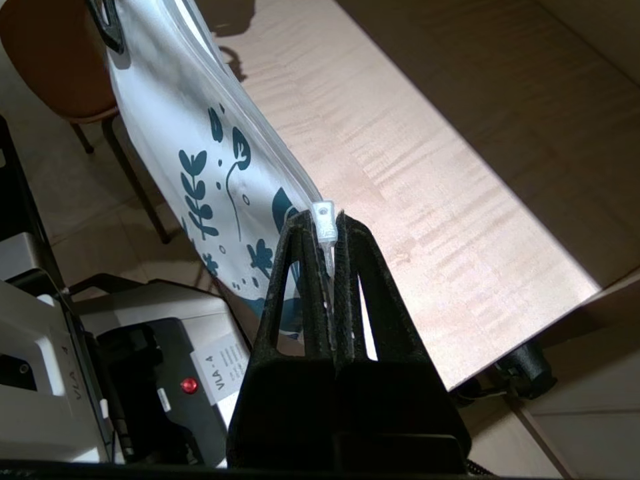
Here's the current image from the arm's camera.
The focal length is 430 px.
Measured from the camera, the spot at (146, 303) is 80.9 cm away.
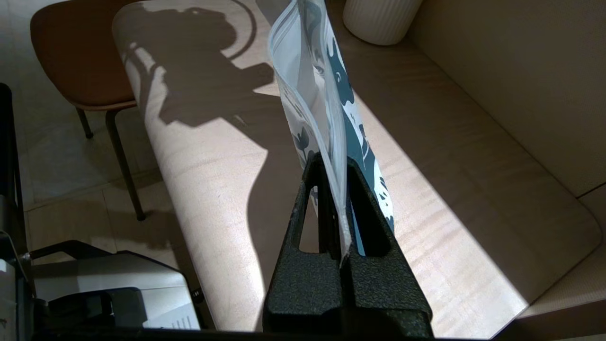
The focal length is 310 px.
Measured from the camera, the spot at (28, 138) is 110.2 cm away.
